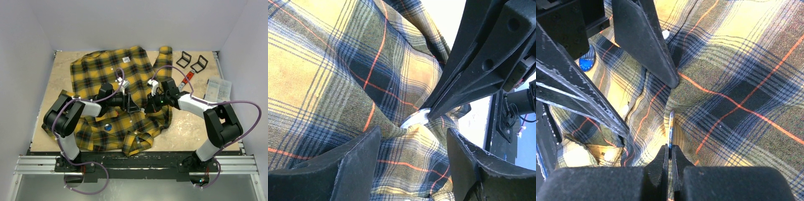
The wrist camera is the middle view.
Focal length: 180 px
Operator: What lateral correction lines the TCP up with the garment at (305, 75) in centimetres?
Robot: 7.9 cm left.
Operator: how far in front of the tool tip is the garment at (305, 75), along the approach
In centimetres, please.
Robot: 2.2 cm.
